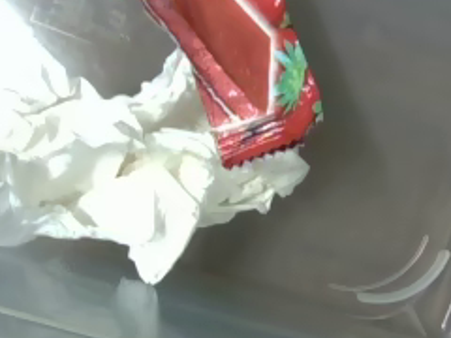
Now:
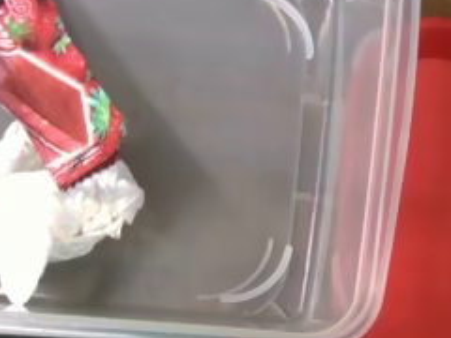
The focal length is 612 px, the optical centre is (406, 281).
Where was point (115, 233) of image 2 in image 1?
[263, 206]
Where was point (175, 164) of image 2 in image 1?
[340, 122]
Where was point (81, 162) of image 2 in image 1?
[255, 136]
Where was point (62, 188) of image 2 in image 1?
[227, 164]
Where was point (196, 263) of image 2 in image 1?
[338, 246]
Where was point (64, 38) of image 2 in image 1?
out of view
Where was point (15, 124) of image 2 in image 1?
[177, 55]
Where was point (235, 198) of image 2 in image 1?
[398, 178]
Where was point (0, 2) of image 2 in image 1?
out of view
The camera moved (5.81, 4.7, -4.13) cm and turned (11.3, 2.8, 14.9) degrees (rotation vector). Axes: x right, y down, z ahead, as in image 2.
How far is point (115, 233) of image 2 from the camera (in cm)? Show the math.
Match in image 1: (263, 206)
Lens distortion: small
With the camera's turn undone = (263, 206) rotated by (-11.3, -2.8, -14.9) degrees = (232, 369)
Parallax in y = 369 − 233 = 136 px
Pixels from centre = 369 − 281 = 88 px
Depth = (focal length × move down − pixels from centre × move ahead) ÷ parallax = (612 × 4.7 − 88 × (-4.13)) ÷ 136 = (2876.4 − (-363.44)) ÷ 136 = 3239.84 ÷ 136 = 23.8 cm
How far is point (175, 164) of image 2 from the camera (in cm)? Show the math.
Match in image 1: (340, 122)
Lens distortion: small
With the camera's turn undone = (340, 122) rotated by (-11.3, -2.8, -14.9) degrees = (289, 270)
Parallax in x = 289 − 175 = 114 px
Pixels from centre = 289 − 406 = -117 px
Depth = (focal length × move right − pixels from centre × move ahead) ÷ parallax = (612 × 5.81 − (-117) × (-4.13)) ÷ 114 = (3555.72 − 483.21) ÷ 114 = 3072.51 ÷ 114 = 27.0 cm
